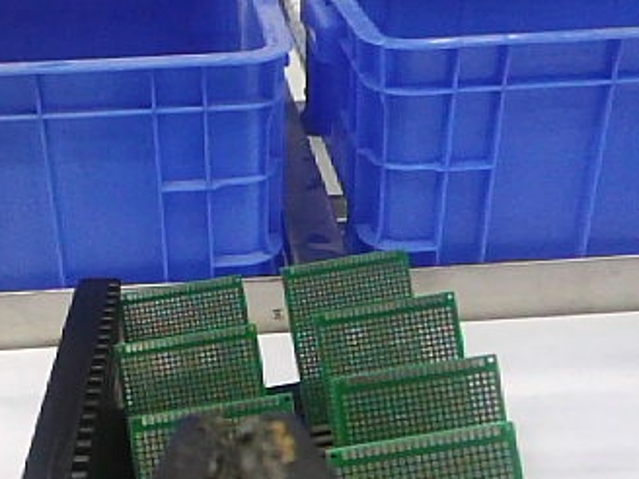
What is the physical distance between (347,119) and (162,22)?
0.839 feet

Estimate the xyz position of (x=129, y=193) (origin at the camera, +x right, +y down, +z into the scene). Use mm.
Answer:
(-112, -27, 555)

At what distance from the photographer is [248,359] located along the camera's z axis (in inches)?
15.33

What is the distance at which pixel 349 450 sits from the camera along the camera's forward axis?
0.299 m

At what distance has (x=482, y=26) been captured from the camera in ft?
2.801

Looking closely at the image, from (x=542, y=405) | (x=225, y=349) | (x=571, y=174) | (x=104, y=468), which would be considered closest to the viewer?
(x=104, y=468)

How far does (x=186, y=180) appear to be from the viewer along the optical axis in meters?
0.557

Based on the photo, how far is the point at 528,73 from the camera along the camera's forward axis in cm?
55.7

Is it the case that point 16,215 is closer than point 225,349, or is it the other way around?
point 225,349

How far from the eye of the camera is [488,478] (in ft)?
0.992

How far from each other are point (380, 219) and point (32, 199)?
211mm

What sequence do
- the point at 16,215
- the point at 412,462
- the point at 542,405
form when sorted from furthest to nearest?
the point at 16,215
the point at 542,405
the point at 412,462

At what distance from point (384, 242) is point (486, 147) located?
84 millimetres

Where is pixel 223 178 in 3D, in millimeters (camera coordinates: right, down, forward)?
(-57, -36, 560)

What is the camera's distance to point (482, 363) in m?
0.345

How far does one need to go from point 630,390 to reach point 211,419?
1.485 ft

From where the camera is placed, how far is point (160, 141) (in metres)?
0.541

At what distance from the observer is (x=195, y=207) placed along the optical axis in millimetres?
567

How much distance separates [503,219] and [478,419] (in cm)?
27.7

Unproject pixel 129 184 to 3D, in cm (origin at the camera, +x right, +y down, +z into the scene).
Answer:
(-11.1, -3.3, 55.2)

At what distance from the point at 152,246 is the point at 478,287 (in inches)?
8.08

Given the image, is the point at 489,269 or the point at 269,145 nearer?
the point at 269,145

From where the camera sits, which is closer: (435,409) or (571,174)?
(435,409)
